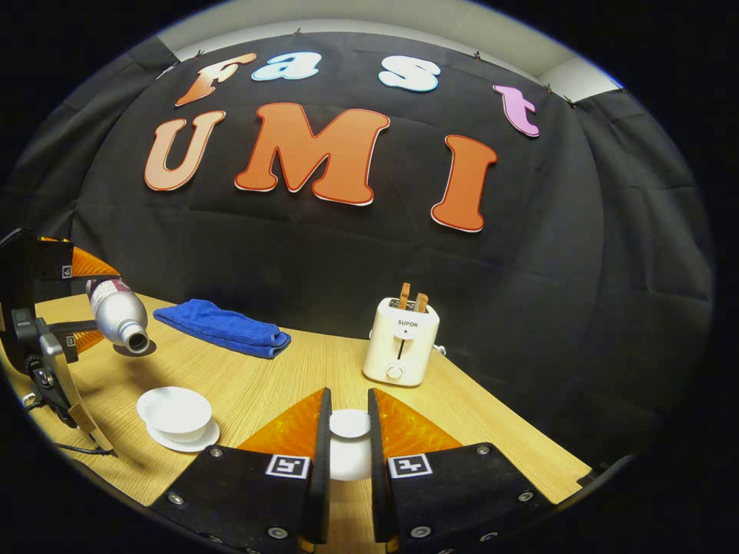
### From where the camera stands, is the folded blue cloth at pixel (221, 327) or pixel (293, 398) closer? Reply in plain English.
Should be pixel (293, 398).

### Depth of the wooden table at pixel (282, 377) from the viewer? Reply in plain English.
It's roughly 40.2 cm from the lens.

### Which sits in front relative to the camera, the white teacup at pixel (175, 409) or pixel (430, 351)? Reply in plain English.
The closer one is the white teacup at pixel (175, 409).

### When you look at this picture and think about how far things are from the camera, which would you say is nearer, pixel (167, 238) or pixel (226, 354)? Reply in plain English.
Pixel (226, 354) sits closer.

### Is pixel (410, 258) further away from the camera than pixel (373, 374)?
yep

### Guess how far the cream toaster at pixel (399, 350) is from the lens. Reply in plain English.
Somewhere near 42.4 cm.

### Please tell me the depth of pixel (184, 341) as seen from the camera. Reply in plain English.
Approximately 41.5 cm.

